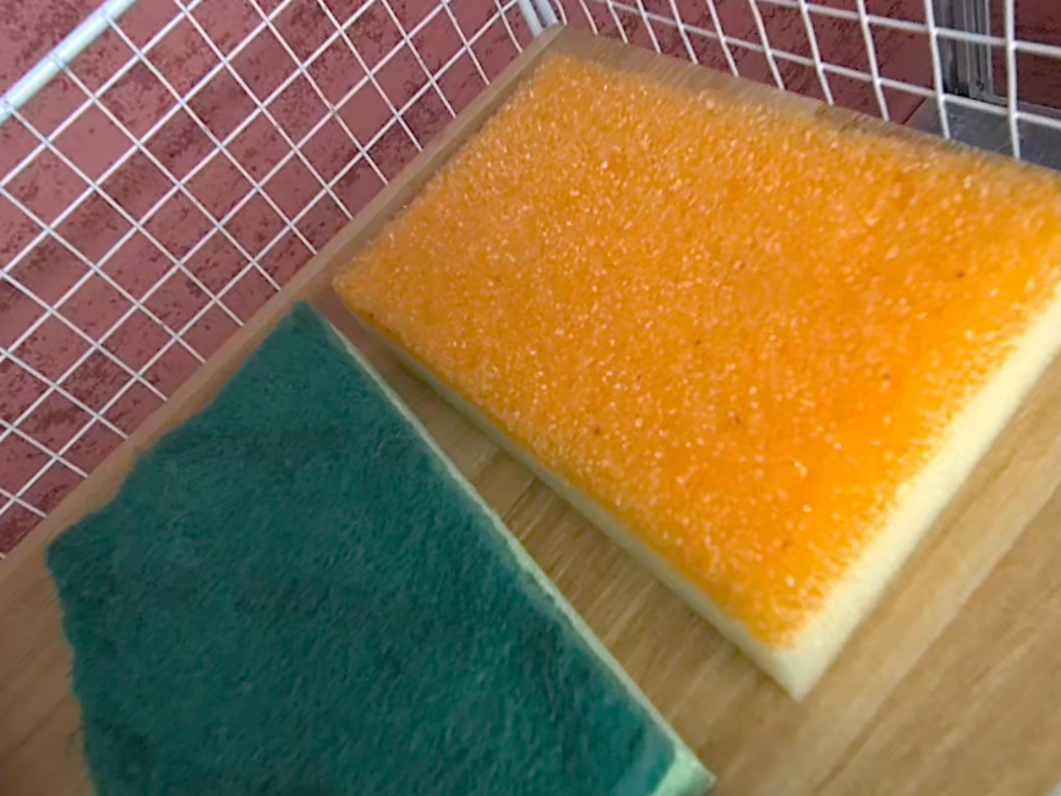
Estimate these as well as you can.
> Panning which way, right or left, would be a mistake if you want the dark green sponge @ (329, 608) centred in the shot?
right
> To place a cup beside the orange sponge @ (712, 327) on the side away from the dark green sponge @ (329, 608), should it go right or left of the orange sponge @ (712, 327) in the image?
right
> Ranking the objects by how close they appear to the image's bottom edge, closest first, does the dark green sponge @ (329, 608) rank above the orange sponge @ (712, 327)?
yes
